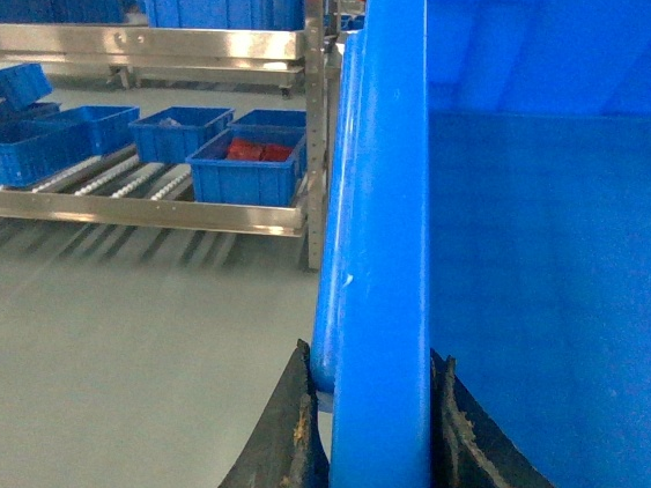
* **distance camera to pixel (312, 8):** 130.9 cm.
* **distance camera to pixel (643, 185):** 27.4 cm.
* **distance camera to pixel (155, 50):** 129.4 cm.
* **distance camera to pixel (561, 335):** 23.6 cm.
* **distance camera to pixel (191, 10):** 124.9 cm.
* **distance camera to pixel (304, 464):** 6.6 cm.
